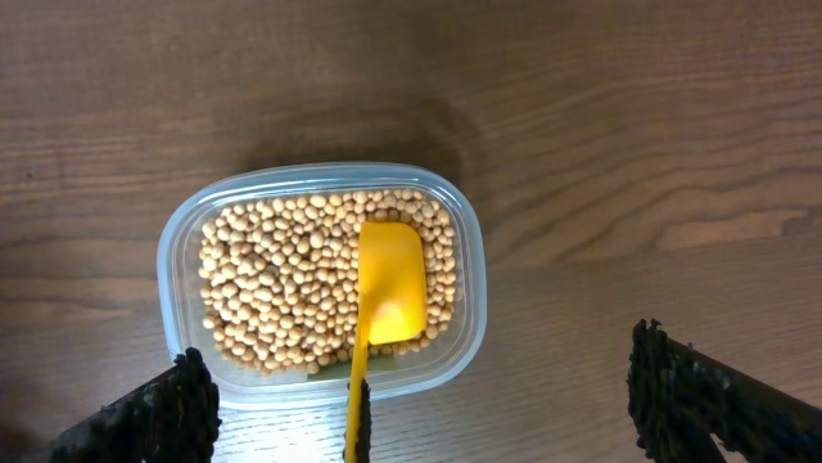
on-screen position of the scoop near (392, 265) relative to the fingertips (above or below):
above
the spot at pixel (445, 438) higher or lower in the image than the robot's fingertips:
lower
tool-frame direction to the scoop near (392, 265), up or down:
down
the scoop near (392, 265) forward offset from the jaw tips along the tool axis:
0.112 meters
